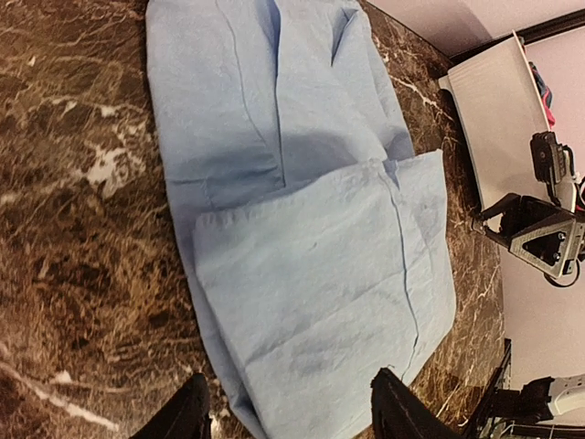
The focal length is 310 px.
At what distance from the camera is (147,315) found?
15.2 cm

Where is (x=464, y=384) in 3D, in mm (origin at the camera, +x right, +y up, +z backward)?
(293, -266, -403)

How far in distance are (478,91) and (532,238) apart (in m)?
0.310

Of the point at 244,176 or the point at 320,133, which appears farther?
the point at 320,133

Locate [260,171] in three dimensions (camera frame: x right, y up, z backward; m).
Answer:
(-0.014, 0.030, -0.192)

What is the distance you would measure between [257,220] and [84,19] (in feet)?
0.557

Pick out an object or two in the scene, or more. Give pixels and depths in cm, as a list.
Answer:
- folded shirt [302,210]: 17.2 cm

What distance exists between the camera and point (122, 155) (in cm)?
15.4

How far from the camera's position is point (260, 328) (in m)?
0.160

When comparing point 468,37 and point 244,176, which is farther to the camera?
point 468,37

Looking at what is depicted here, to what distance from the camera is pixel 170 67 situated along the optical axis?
16.7 cm

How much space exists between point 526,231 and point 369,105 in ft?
0.642

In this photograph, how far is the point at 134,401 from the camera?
13.8 cm

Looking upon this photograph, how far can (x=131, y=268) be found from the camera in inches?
5.93

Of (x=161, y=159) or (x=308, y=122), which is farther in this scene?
(x=308, y=122)

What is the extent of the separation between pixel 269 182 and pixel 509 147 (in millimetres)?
431

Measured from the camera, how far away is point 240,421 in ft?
0.529

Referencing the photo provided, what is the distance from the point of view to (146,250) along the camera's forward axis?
0.516ft
